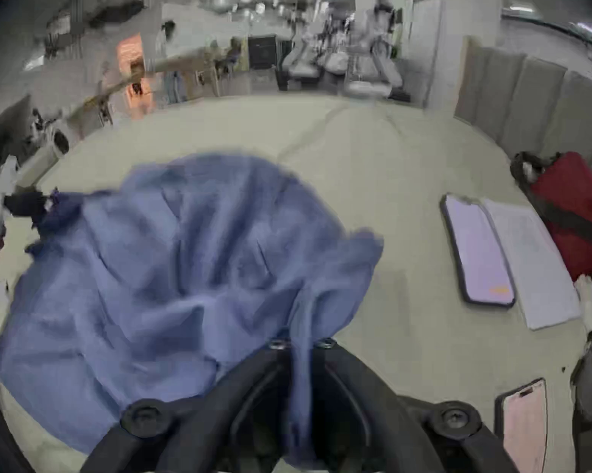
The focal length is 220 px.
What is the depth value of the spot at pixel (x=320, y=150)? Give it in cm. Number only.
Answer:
34.3
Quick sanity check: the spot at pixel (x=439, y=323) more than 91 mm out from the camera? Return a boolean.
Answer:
True
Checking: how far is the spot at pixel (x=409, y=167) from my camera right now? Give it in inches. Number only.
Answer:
12.1
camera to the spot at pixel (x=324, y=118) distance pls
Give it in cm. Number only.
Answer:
47.4
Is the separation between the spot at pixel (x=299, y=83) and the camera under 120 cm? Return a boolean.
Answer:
False
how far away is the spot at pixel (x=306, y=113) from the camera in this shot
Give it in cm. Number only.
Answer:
50.7
